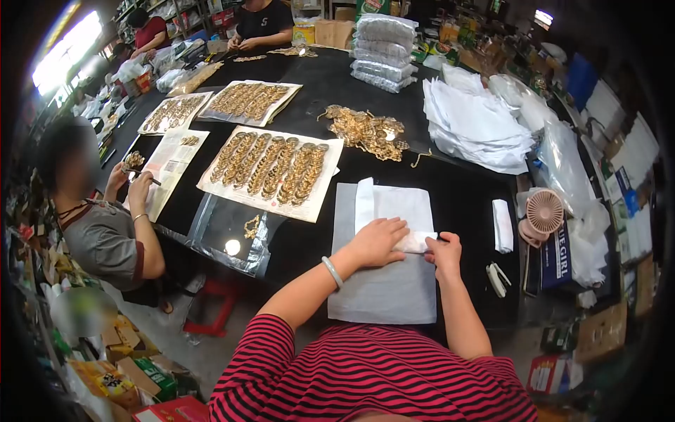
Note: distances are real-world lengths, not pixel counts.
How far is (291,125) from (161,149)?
568 millimetres

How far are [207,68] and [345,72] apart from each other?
822 millimetres

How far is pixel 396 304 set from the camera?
1.414ft

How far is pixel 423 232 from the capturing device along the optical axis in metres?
0.51

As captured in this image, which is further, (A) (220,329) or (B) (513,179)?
(A) (220,329)

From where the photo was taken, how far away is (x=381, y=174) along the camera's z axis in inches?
23.44

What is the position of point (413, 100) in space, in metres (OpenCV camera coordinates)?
(0.326, -0.472, 0.790)

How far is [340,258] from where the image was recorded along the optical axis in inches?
16.80

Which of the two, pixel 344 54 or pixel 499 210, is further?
pixel 344 54

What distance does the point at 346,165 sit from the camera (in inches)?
23.22

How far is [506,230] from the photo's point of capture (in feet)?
1.61

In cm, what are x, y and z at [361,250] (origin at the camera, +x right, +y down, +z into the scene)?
(5.0, 8.0, 43.7)

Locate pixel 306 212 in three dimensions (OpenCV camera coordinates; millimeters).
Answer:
(-73, 2, 525)

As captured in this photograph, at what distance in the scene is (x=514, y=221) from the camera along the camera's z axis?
541 mm

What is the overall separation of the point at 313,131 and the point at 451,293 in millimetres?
599

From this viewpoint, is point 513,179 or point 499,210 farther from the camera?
point 513,179

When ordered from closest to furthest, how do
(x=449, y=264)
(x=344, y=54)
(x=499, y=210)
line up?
(x=449, y=264), (x=499, y=210), (x=344, y=54)

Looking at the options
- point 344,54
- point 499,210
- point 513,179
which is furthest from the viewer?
point 344,54

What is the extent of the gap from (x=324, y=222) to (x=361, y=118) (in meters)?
0.38

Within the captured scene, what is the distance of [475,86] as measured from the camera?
78.9 centimetres

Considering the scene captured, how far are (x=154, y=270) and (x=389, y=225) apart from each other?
61.4 cm

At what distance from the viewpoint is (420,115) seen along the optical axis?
73.4cm

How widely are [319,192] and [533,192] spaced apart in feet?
2.12
